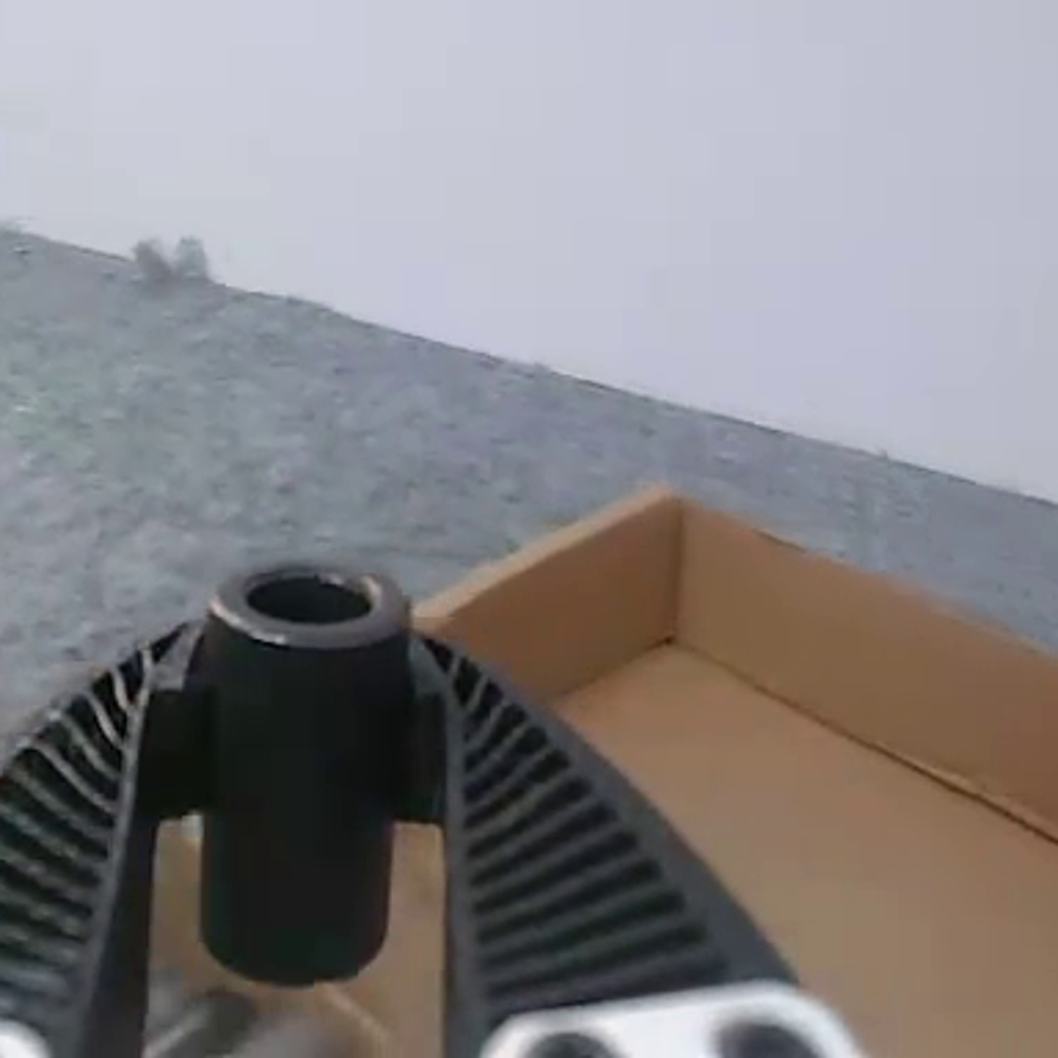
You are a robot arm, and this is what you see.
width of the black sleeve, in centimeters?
I'd estimate 2.0 cm.

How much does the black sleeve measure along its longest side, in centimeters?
Looks like 4.0 cm.

